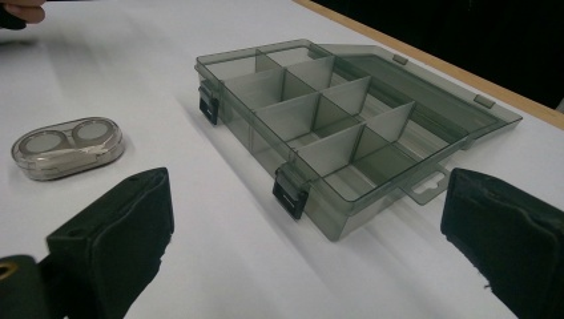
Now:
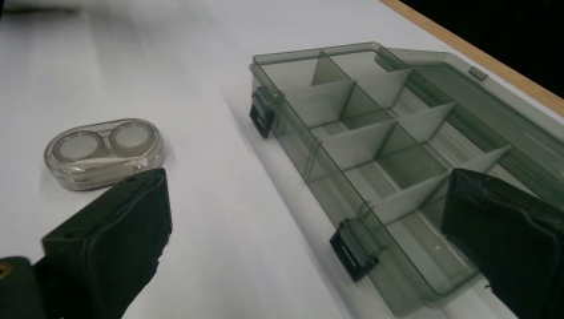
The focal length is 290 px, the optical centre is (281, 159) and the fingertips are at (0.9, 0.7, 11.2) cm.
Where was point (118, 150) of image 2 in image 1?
[80, 142]
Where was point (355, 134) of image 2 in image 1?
[286, 105]
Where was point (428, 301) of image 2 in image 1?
[348, 211]
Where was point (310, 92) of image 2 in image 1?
[248, 80]
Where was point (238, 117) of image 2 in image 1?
[190, 112]
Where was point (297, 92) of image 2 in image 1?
[236, 81]
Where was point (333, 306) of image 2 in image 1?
[278, 241]
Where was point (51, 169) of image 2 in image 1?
[18, 162]
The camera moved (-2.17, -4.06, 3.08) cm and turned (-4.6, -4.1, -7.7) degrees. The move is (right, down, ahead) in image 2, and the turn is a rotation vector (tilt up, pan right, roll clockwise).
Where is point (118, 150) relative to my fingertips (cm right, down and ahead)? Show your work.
Match in image 1: (80, 142)
Lens distortion: small
Without the rotation = (80, 142) rotated by (4.6, 4.1, 7.7) degrees = (113, 95)
Shift in y = 95 - 150 = -55 px
Pixels from centre = 95 - 159 = -64 px
Depth = (focal length × move down - pixels from centre × move ahead) / shift = (290 × (-4.06) - (-64) × 3.08) / (-55) = (-1177.4 - (-197.12)) / (-55) = -980.28 / (-55) = 17.8 cm
Right of the camera = (x - centre x) × depth / focal length = (118 - 281) × 17.8 / 290 = -10.0 cm
Down from the camera = (y - centre y) × depth / focal length = (150 - 159) × 17.8 / 290 = -0.6 cm
From the fingertips = (right, down, depth) - fingertips = (-10.0, -0.6, 17.8) - (0.9, 0.7, 11.2) = (-10.9, -1.3, 6.6) cm
Between the fingers? no
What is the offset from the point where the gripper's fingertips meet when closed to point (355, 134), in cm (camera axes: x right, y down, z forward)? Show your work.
Match in image 1: (286, 105)
Lens distortion: small
Without the rotation = (286, 105) rotated by (4.6, 4.1, 7.7) degrees = (316, 83)
Shift in y = 83 - 134 = -51 px
Pixels from centre = 83 - 159 = -76 px
Depth = (focal length × move down - pixels from centre × move ahead) / shift = (290 × (-4.06) - (-76) × 3.08) / (-51) = (-1177.4 - (-234.08)) / (-51) = -943.32 / (-51) = 18.5 cm
Right of the camera = (x - centre x) × depth / focal length = (355 - 281) × 18.5 / 290 = 4.7 cm
Down from the camera = (y - centre y) × depth / focal length = (134 - 159) × 18.5 / 290 = -1.6 cm
From the fingertips = (right, down, depth) - fingertips = (4.7, -1.6, 18.5) - (0.9, 0.7, 11.2) = (3.8, -2.3, 7.3) cm
Between the fingers? no
